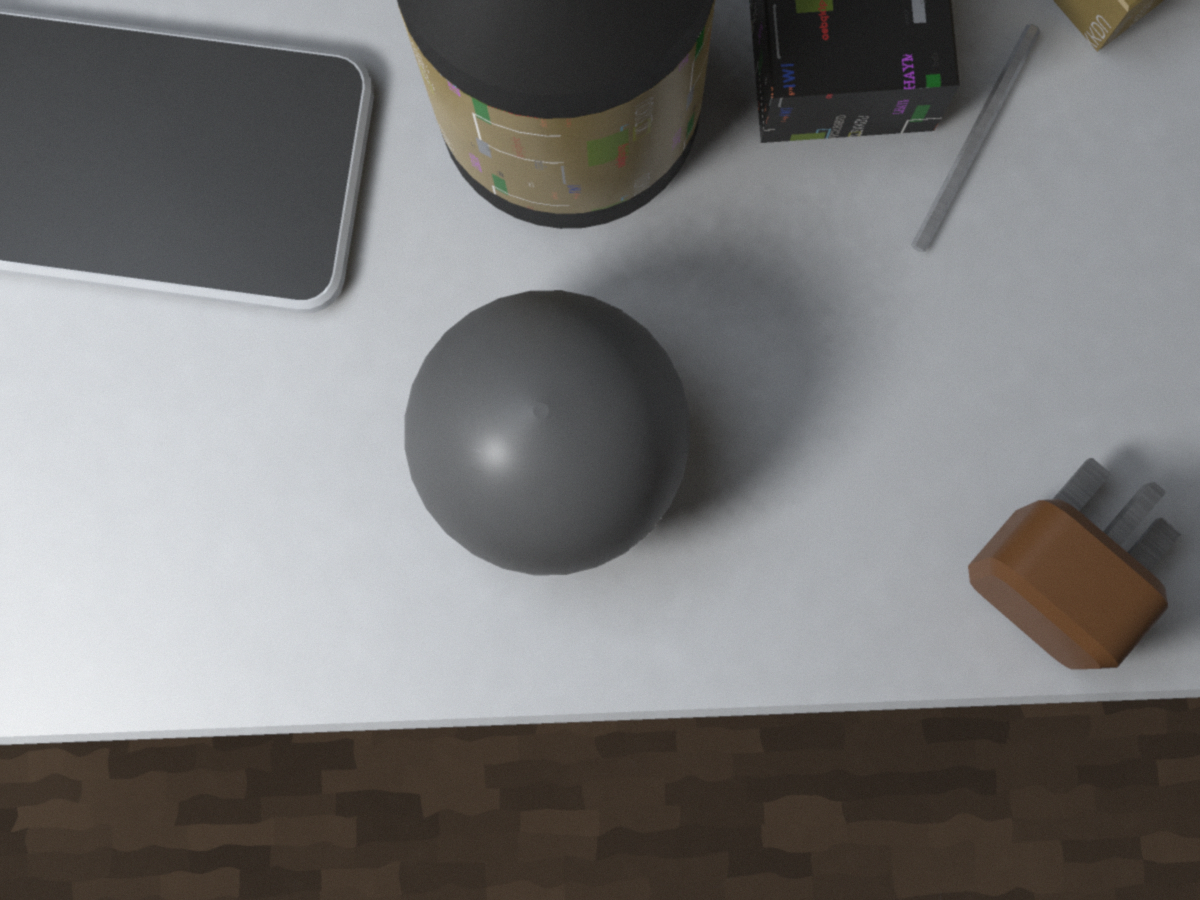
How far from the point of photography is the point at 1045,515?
1.316 ft

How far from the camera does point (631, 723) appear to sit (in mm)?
1291

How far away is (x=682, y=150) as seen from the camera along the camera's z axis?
0.436 meters

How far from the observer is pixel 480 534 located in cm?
39.1

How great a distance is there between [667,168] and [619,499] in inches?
3.74

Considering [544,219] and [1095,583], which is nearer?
[1095,583]

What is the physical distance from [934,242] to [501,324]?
0.126 metres

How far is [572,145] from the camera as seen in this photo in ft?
1.252

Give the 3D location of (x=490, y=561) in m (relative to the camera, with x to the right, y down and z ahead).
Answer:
(-0.025, 0.026, 0.403)

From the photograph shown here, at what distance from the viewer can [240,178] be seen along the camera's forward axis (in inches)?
17.56

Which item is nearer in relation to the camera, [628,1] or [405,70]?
[628,1]

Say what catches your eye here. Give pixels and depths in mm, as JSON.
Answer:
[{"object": "ball", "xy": [547, 432], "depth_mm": 377}]

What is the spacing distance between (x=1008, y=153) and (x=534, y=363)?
15.1 centimetres

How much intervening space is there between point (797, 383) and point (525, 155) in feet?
0.324

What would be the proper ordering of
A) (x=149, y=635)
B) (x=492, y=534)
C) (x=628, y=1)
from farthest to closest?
1. (x=149, y=635)
2. (x=492, y=534)
3. (x=628, y=1)

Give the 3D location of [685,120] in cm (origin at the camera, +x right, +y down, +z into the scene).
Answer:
(2.0, -7.7, 41.3)

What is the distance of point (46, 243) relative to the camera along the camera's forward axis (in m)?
0.444

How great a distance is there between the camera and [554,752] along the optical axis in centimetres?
128.9
